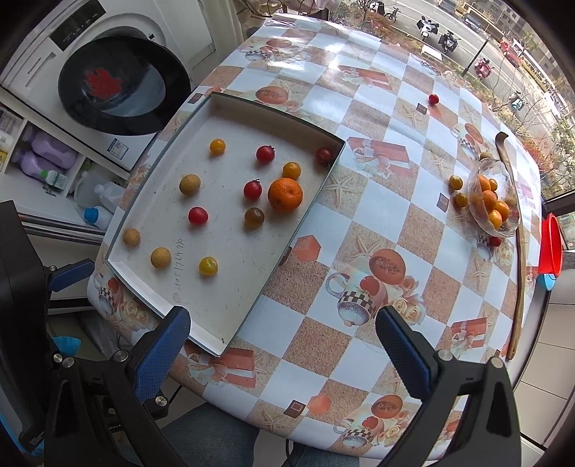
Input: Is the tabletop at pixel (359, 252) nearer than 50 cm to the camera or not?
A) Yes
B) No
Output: A
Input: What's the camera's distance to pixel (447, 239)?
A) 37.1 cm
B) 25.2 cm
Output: B
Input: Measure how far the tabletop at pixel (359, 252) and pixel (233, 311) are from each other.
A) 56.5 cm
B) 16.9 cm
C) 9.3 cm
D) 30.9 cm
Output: B
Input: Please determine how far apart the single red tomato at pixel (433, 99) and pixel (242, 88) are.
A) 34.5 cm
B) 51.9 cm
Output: A
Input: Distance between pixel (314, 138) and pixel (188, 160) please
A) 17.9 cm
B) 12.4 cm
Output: A
